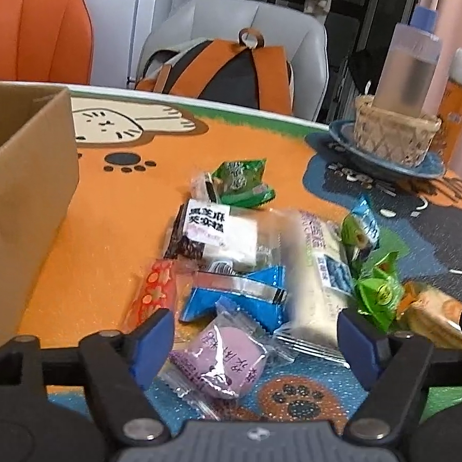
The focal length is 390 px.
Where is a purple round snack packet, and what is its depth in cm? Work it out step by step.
Position in the image: (224, 361)
Edge pixels: (197, 335), (251, 389)
Apparent span = √((251 - 197)² + (389 - 335)²) = 76 px
Physical span ≈ 3.7 cm
Distance = focal length · physical span / apparent span = 390 · 3.7 / 76 = 19.0 cm
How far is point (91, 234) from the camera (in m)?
0.268
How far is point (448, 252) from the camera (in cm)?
35.3
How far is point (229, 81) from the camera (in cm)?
78.8
